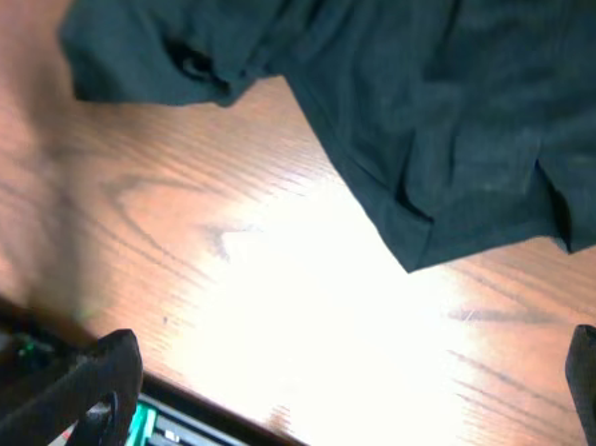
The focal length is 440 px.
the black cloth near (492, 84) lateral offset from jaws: Right: 0.102m
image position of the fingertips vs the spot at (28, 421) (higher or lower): Higher
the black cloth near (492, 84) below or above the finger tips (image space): Above
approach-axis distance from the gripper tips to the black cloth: 0.251m
